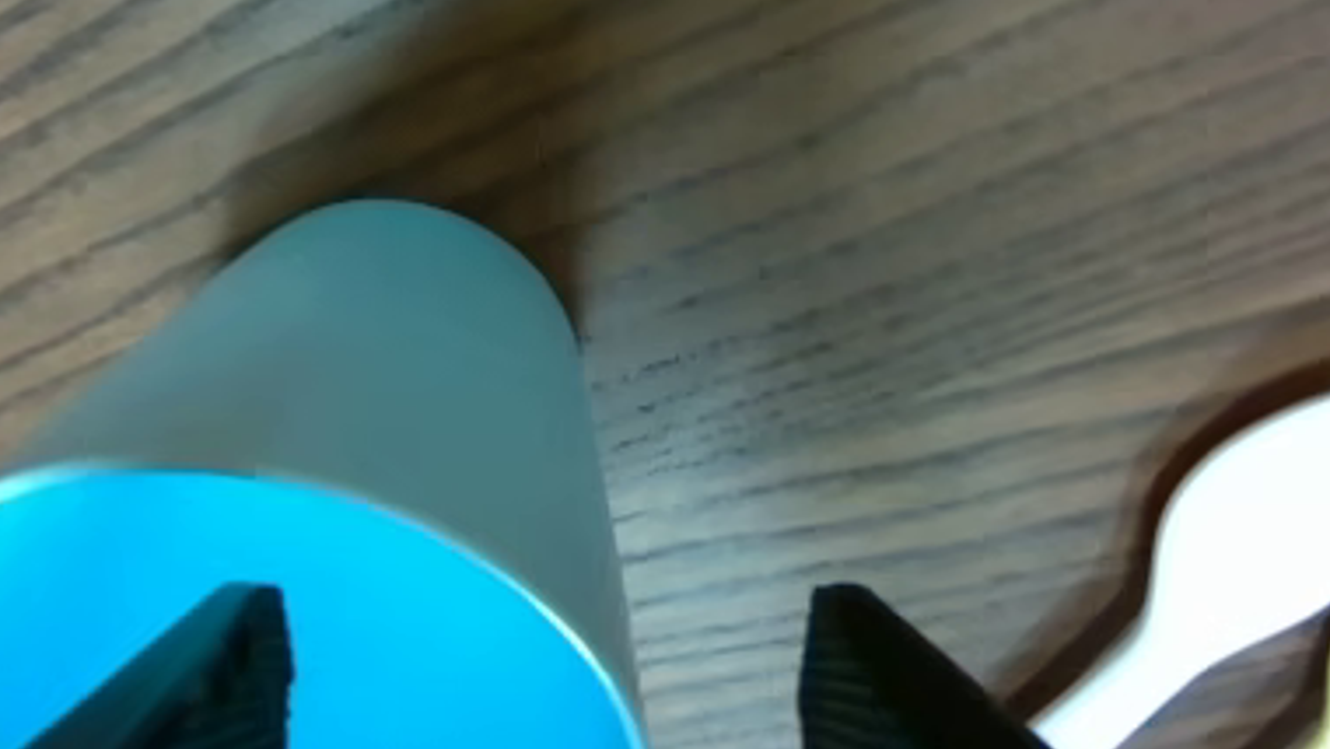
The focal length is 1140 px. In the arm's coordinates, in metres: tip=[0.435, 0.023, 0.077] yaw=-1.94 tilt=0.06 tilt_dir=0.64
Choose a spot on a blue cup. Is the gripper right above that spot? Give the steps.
Blue cup: pixel (330, 446)
Spot straight below the gripper: (539, 443)
Gap right in the image ≈ -0.017 m
Gap up in the image ≈ 0.015 m
Image right, in the arm's axes = (cos(yaw), sin(yaw)) = (cos(-1.94), sin(-1.94)) = (-0.361, -0.933)
Image up, in the arm's axes = (-sin(yaw), cos(yaw)) = (0.933, -0.361)
Move = gap right × image right + gap up × image up = -0.017 × (-0.361, -0.933) + 0.015 × (0.933, -0.361) = (0.020, 0.010) m
Target = tip + move = (0.435, 0.023) + (0.020, 0.010) = (0.455, 0.033) m
Distance to move = √(0.020² + 0.010²) = 0.022 m
Lined up (within 0.02 m)? 0.022 ≥ 0.02, so no
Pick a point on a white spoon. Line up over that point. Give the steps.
White spoon: pixel (1324, 484)
Spot straight below the gripper: (539, 443)
Gap right in the image ≈ 0.115 m
Gap up in the image ≈ -0.031 m
Image right, in the arm's axes = (cos(yaw), sin(yaw)) = (cos(-1.94), sin(-1.94)) = (-0.361, -0.933)
Image up, in the arm's axes = (-sin(yaw), cos(yaw)) = (0.933, -0.361)
Move = gap right × image right + gap up × image up = 0.115 × (-0.361, -0.933) + (-0.031) × (0.933, -0.361) = (-0.070, -0.096) m
Target = tip + move = (0.435, 0.023) + (-0.070, -0.096) = (0.365, -0.073) m
Distance to move = √((-0.070)² + (-0.096)²) = 0.119 m
Lined up before moving (within 0.02 m)? 0.119 ≥ 0.02, so no
